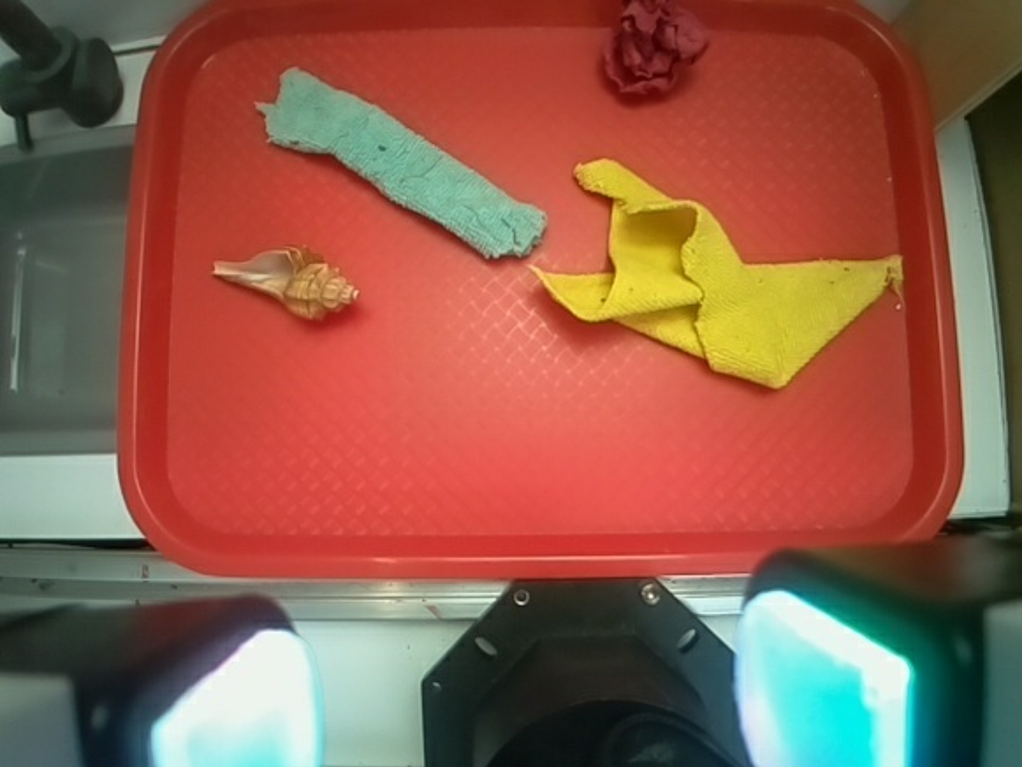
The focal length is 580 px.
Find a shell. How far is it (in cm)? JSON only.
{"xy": [291, 280], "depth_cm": 25.5}
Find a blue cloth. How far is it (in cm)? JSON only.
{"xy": [407, 162], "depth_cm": 27.3}
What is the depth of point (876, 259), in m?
0.287
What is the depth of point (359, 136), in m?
0.274
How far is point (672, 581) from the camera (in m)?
0.274
